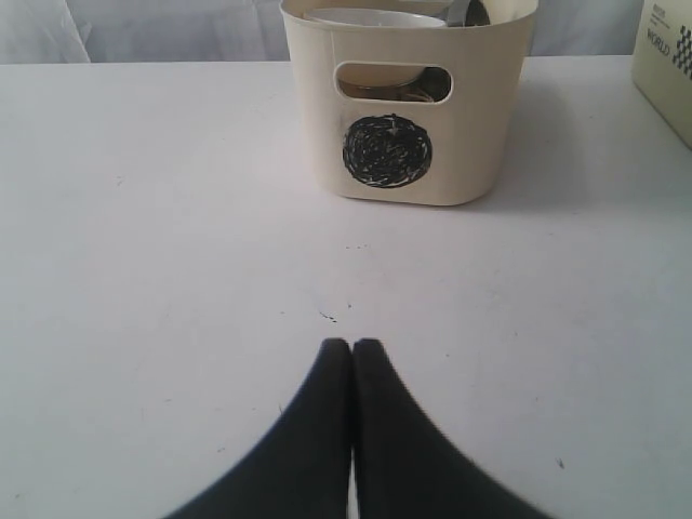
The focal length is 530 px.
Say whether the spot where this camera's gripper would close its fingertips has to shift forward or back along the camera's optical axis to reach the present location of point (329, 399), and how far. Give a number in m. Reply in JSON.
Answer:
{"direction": "back", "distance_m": 0.031}

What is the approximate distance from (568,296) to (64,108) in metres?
0.558

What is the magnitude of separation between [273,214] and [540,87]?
354 mm

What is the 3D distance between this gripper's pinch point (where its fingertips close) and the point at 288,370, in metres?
0.193

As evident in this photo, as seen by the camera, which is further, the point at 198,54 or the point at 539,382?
the point at 198,54

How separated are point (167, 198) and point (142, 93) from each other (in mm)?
239

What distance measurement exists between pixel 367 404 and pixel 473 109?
30.4 cm

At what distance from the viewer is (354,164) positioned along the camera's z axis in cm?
40.6

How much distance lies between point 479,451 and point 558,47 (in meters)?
0.594

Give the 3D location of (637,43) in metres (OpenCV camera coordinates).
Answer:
(0.304, -0.199, 0.558)

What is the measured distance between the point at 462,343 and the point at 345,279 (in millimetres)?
90

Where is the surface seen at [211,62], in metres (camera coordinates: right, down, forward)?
(-0.175, -0.228, 0.703)

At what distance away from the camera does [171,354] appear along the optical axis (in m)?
0.317

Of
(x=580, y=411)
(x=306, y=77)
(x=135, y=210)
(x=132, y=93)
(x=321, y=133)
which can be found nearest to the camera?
(x=580, y=411)

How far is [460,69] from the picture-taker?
33.7 cm

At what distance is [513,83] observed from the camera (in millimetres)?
363

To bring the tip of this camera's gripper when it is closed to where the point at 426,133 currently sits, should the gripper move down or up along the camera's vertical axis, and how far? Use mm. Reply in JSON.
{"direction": "up", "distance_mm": 103}

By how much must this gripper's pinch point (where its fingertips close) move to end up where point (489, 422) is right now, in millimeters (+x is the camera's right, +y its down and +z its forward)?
(72, 63, 153)

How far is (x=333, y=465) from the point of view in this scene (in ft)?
0.231

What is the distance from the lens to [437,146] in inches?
14.93

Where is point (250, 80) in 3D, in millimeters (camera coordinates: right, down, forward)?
(-114, -187, 645)

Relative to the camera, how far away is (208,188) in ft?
1.512

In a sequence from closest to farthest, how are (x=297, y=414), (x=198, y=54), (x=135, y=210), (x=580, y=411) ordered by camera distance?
(x=297, y=414), (x=580, y=411), (x=135, y=210), (x=198, y=54)

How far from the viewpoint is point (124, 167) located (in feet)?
1.627

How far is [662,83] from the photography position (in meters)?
0.510

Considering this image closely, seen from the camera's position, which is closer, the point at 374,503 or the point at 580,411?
the point at 374,503

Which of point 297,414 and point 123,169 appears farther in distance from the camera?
point 123,169
